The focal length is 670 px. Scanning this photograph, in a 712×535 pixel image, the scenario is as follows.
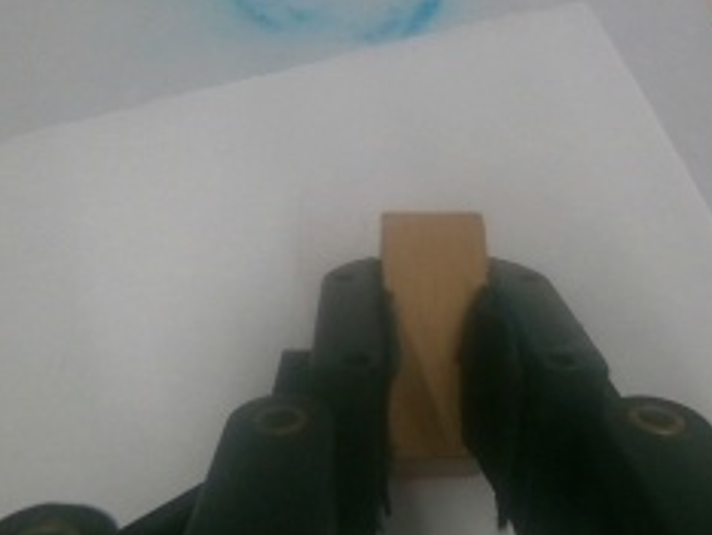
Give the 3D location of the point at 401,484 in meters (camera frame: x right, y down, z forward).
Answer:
(0.006, 0.029, 0.088)

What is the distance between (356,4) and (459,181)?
0.05m

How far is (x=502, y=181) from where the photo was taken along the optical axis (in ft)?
0.41

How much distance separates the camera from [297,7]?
0.14 m

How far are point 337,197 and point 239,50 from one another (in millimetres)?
39

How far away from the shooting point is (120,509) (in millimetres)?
101

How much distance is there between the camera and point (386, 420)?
8.2 cm

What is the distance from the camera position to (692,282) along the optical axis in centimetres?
11.9

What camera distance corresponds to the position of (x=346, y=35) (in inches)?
5.48

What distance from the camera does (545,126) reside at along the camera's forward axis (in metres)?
0.13

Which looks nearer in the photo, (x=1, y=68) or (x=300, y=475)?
(x=300, y=475)

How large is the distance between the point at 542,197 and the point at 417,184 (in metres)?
0.02

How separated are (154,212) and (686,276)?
9.7 cm

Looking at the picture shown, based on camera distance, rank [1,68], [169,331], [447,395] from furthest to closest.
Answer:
1. [1,68]
2. [169,331]
3. [447,395]

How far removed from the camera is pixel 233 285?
0.12 metres

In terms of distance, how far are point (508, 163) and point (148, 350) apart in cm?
7.4

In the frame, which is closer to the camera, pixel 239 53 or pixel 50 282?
pixel 50 282

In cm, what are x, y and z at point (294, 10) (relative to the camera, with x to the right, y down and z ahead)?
(-1.3, -5.3, 14.2)

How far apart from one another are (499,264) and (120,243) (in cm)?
6.7

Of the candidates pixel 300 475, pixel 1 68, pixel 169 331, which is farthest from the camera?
pixel 1 68

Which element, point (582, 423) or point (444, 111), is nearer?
point (582, 423)

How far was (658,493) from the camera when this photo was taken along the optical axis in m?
0.06

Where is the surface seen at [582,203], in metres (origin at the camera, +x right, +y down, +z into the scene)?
(0.043, -0.012, 0.125)
